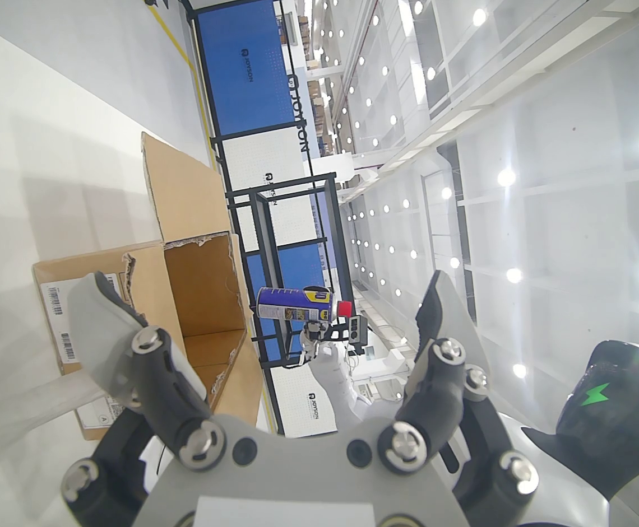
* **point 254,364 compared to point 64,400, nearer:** point 64,400
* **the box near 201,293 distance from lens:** 2 feet
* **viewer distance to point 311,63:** 19 feet
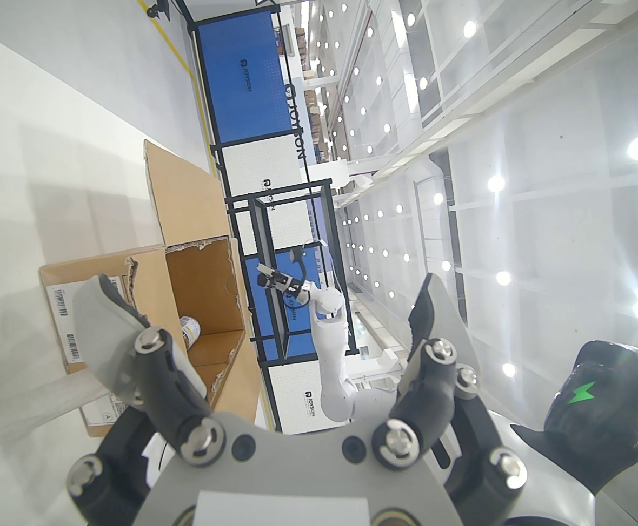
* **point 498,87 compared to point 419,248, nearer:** point 498,87
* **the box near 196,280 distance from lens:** 2 feet
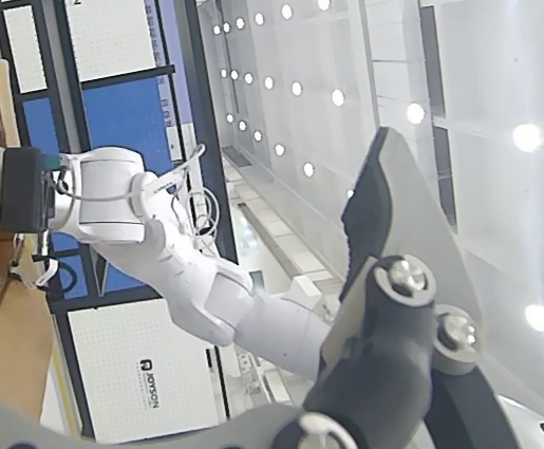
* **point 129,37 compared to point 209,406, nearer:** point 129,37
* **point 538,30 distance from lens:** 15 feet
